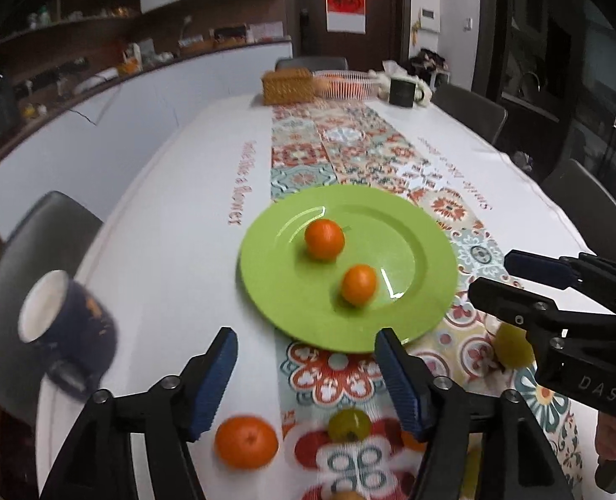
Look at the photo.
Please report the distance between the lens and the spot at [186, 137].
It's roughly 57.7 centimetres from the lens.

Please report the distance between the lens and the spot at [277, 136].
It's roughly 51.5 centimetres from the lens.

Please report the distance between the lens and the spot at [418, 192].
It's roughly 35.3 centimetres from the lens.

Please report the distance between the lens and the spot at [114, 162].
It's roughly 89.1 centimetres from the lens.

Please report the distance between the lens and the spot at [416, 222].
It's roughly 28.0 centimetres from the lens.

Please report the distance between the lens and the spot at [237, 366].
It's roughly 18.9 centimetres from the lens.

